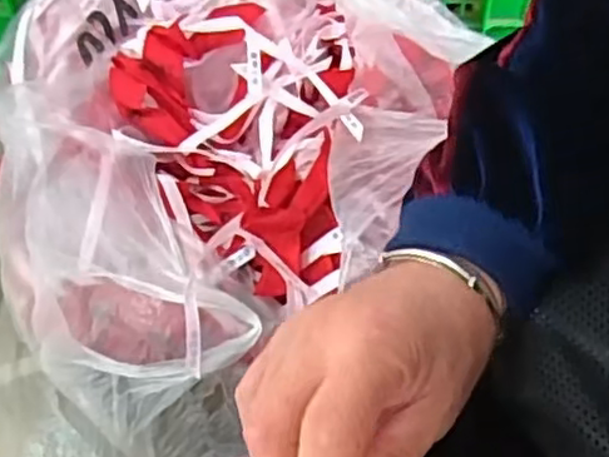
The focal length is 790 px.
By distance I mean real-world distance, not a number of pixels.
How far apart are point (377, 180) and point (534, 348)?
0.710ft

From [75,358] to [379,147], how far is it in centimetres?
26.1

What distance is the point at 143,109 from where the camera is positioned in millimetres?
618

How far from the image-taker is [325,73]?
0.616m

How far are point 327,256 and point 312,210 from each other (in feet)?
0.110

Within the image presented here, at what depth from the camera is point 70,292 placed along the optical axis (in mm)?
589

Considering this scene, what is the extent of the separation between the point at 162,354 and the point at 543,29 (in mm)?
341

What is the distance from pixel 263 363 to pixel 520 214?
0.412 ft

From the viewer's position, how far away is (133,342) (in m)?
0.565

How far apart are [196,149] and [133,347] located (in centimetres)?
16.0

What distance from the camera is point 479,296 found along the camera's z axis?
0.327 meters

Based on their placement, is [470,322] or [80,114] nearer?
[470,322]

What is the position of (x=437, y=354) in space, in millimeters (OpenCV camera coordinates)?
(51, 48, 295)

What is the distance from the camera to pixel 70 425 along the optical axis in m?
0.576

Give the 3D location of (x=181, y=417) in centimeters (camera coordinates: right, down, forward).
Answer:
(-8.9, 13.6, 56.0)

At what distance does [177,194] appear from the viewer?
608 millimetres

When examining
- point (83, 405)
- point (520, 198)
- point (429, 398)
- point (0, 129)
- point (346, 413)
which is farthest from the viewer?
point (0, 129)

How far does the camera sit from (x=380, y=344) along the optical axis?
0.921ft

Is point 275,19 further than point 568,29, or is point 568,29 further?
point 275,19

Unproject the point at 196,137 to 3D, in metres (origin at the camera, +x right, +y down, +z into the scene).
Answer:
(-0.083, -0.070, 0.618)

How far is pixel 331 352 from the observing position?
0.930 feet

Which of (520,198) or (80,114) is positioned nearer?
(520,198)

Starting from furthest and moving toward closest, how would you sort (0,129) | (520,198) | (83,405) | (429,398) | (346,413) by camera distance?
(0,129), (83,405), (520,198), (429,398), (346,413)
